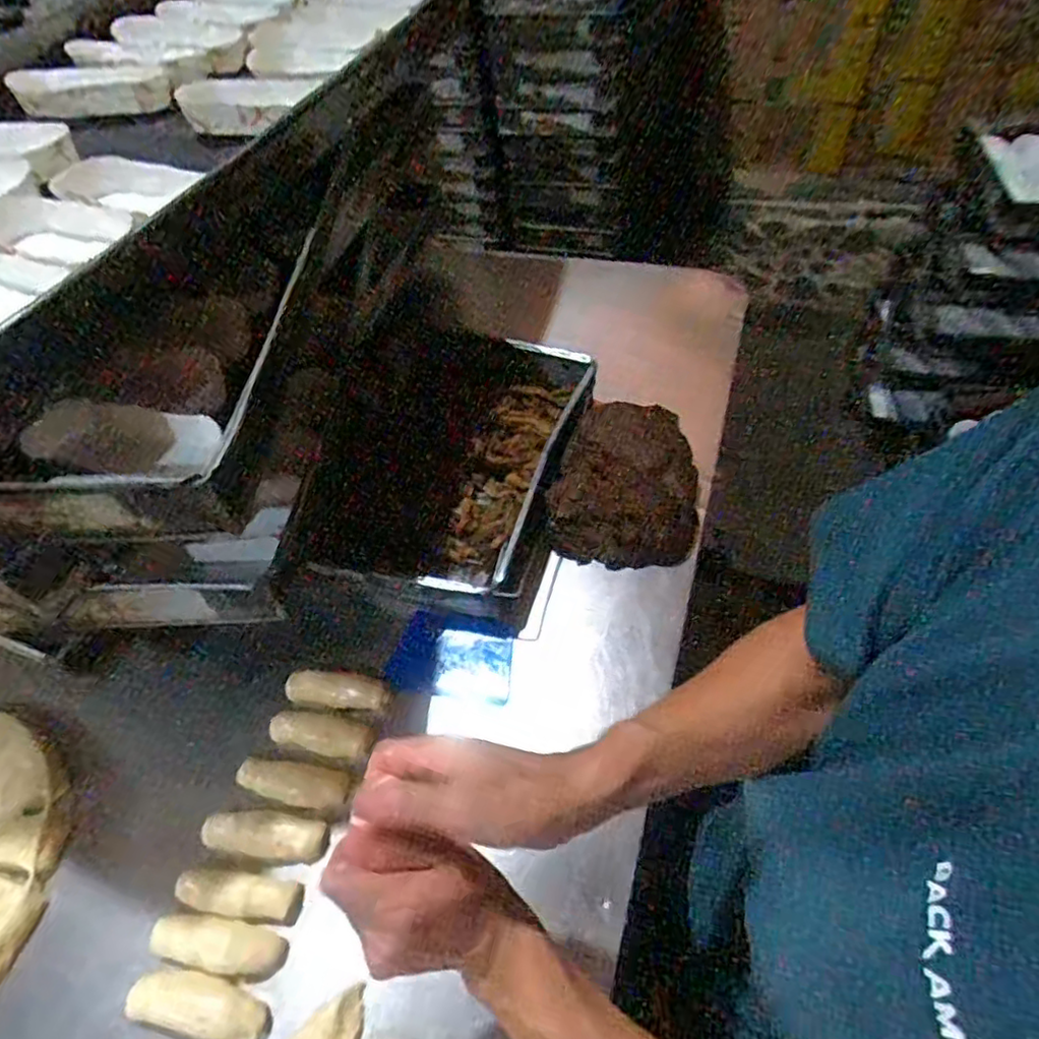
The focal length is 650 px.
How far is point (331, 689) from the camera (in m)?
0.63
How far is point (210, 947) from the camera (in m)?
0.51
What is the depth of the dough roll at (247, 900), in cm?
54.4
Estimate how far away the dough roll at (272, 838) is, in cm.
56.9
